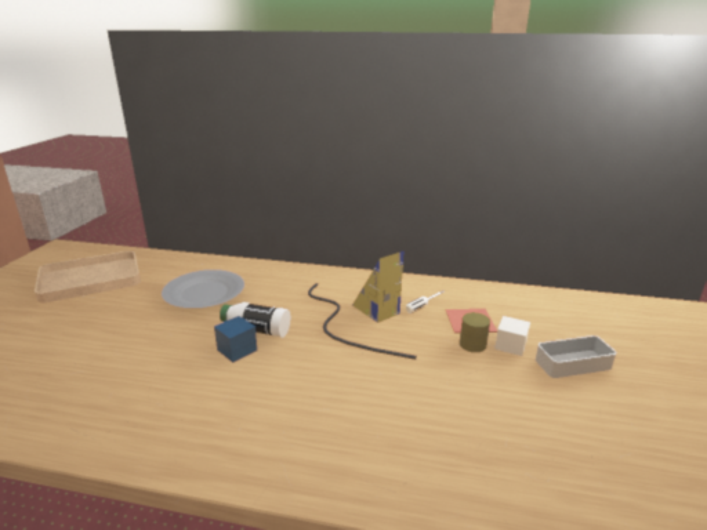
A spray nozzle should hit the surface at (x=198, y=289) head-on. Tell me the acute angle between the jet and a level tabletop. 88 deg
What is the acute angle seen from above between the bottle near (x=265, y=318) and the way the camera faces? 74 deg
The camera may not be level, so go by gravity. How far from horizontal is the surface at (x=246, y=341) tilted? 90 deg
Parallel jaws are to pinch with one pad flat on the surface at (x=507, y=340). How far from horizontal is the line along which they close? 1 deg
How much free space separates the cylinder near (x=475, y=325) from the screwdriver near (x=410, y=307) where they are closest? 4 inches
